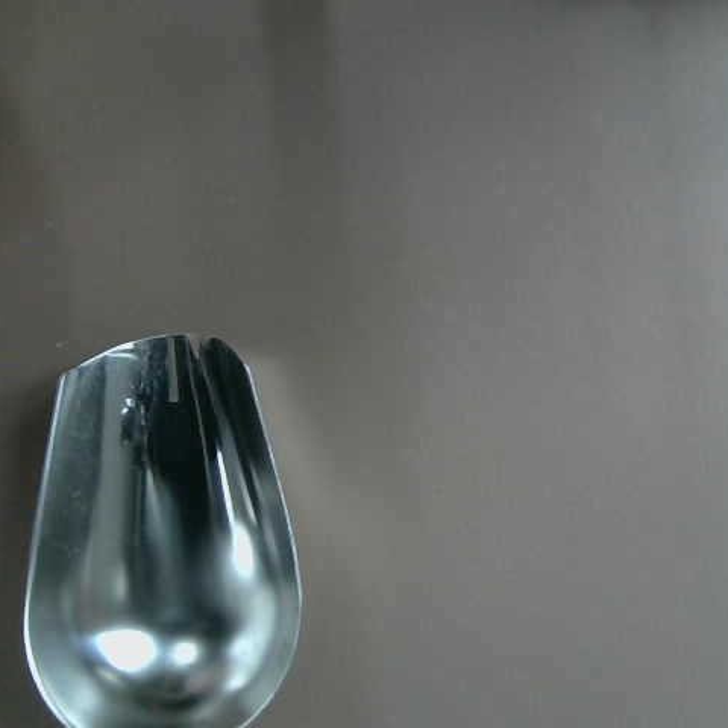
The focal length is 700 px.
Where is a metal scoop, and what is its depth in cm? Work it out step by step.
Position in the image: (164, 598)
Edge pixels: (34, 531), (290, 531)
Apparent size = 290 − 34 = 256 px
Actual size ≈ 9.1 cm
Depth = focal length × actual size / apparent size = 700 × 9.1 / 256 = 24.9 cm
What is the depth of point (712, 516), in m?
0.289
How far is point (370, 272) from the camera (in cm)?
27.8
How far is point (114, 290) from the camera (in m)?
0.276
